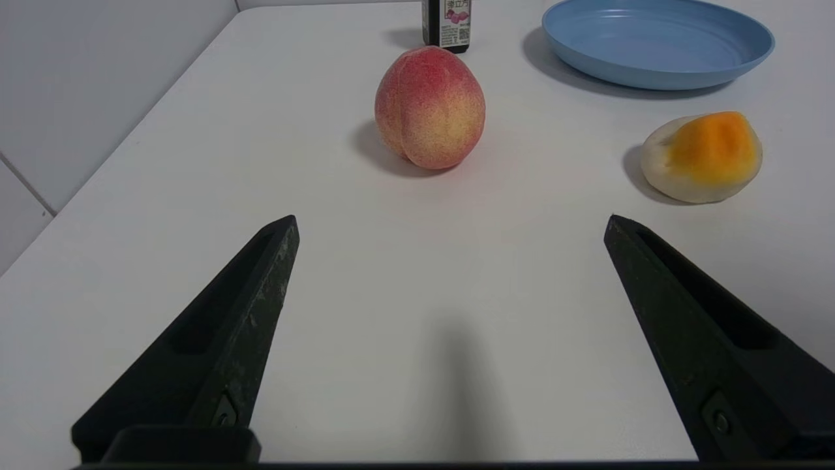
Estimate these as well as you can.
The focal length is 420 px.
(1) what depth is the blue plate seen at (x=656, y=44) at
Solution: ~41.8 cm
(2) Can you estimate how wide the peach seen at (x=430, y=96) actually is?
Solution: ~7.0 cm
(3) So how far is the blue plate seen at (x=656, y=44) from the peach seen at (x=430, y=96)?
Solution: ~31.2 cm
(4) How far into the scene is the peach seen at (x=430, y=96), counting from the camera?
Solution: ~24.3 cm
